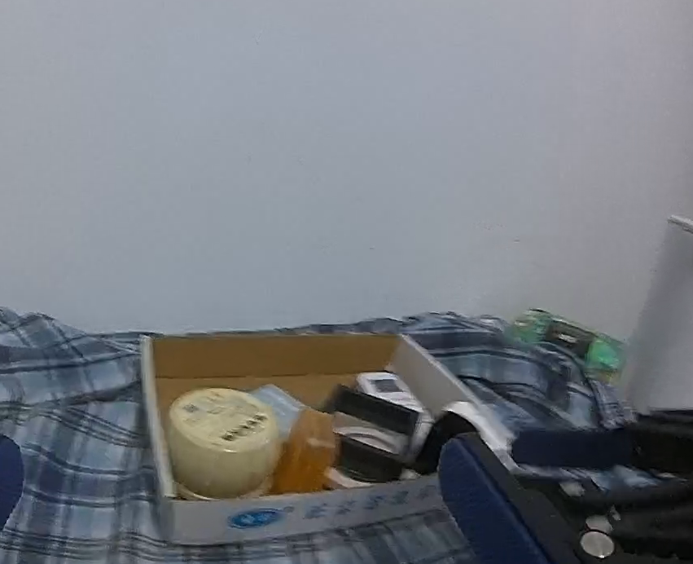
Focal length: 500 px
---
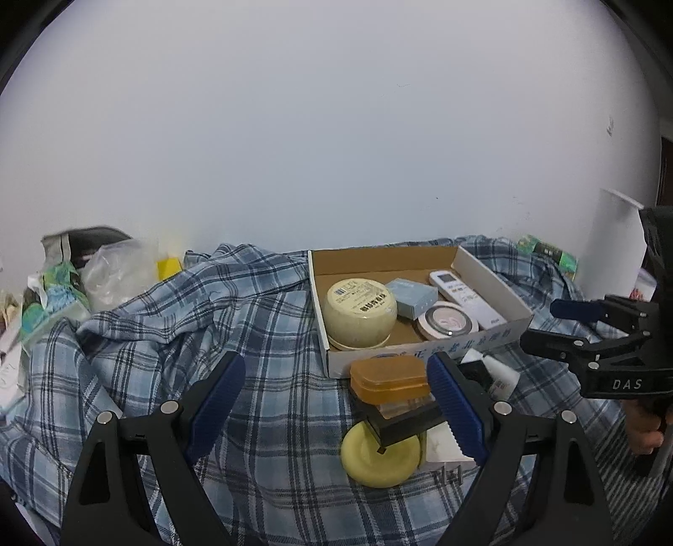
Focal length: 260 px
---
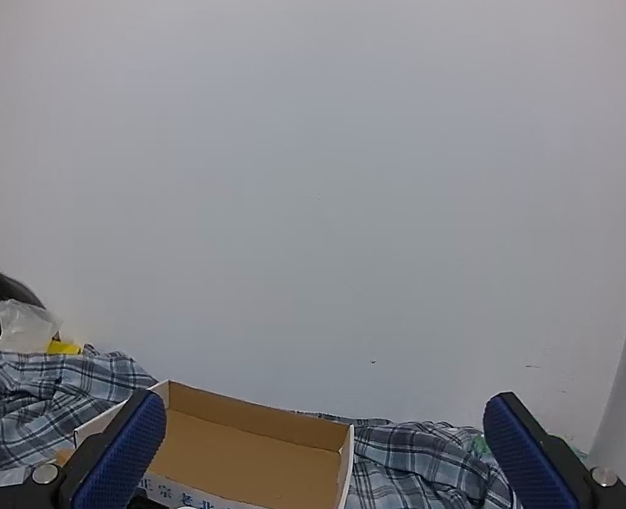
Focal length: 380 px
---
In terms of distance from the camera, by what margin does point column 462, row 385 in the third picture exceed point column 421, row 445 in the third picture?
Around 13.0 cm.

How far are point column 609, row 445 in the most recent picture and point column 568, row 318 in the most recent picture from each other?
Around 30.9 cm.

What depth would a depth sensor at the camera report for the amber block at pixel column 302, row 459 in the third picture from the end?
Around 26.4 cm.

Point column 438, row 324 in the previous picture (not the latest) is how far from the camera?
Around 25.6 cm.

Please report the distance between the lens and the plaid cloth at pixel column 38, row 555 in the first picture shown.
Around 19.7 cm.

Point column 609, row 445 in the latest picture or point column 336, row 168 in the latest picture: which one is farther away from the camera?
Point column 336, row 168 in the latest picture.

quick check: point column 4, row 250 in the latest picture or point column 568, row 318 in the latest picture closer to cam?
Point column 568, row 318 in the latest picture.

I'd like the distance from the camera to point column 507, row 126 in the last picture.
Around 48.8 cm.

